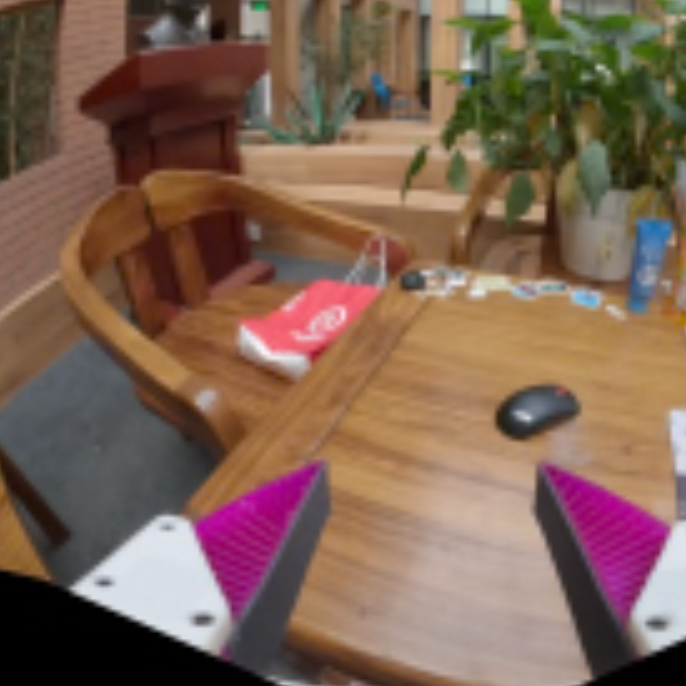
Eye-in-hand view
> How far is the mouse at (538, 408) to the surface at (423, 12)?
345.0 in
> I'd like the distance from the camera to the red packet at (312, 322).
36.6 in
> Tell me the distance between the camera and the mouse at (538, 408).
17.0 in
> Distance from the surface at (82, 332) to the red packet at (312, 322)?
57.6 in
